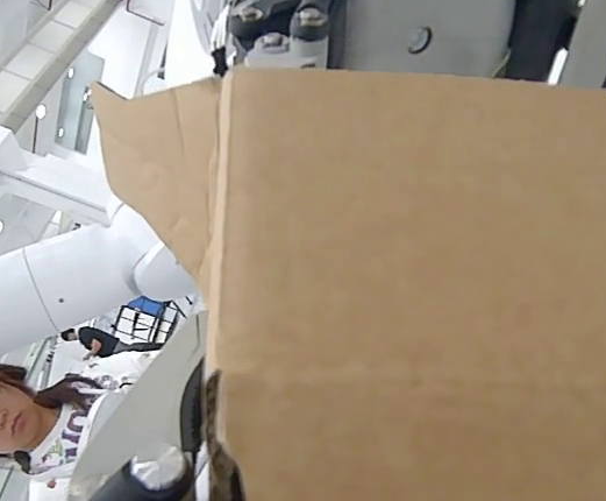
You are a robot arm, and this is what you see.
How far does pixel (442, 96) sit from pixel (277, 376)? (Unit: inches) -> 3.0 in
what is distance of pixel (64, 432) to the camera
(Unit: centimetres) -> 102.5 cm
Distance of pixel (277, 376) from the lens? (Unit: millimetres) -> 55 mm
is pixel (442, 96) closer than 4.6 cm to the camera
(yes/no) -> No
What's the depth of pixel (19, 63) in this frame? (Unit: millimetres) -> 6112 mm
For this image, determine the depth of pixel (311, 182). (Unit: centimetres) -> 8.5 cm
